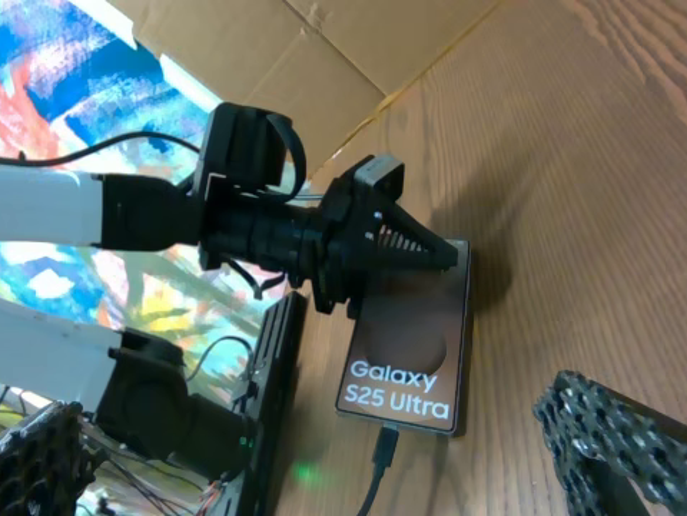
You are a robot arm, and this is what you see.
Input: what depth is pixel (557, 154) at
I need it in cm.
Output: 37.9 centimeters.
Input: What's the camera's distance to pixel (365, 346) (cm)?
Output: 33.7 centimeters.
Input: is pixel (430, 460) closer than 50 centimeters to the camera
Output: Yes.
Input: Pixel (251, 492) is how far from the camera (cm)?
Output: 39.3 centimeters.
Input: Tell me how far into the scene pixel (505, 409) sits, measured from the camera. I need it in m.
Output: 0.281 meters.
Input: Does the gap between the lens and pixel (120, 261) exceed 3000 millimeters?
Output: No.
